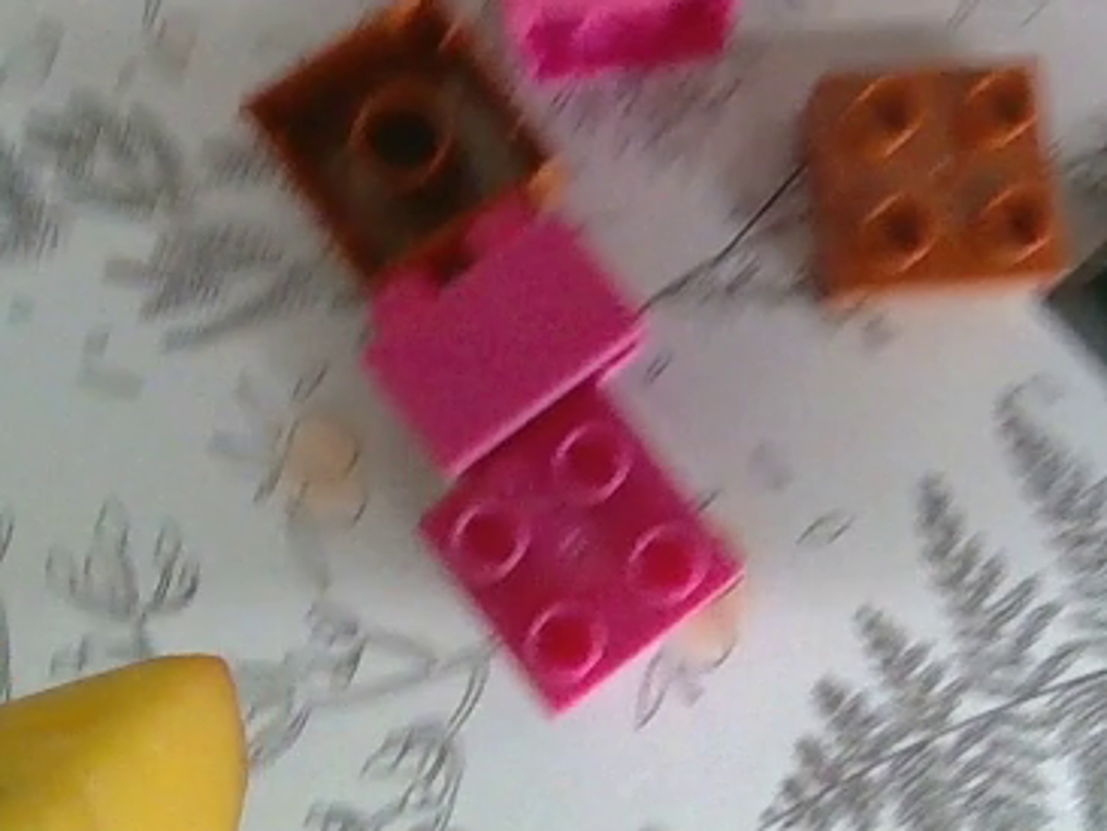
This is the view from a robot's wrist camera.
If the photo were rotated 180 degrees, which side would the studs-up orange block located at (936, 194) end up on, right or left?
left

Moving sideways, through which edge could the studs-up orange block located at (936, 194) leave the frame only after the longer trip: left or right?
left

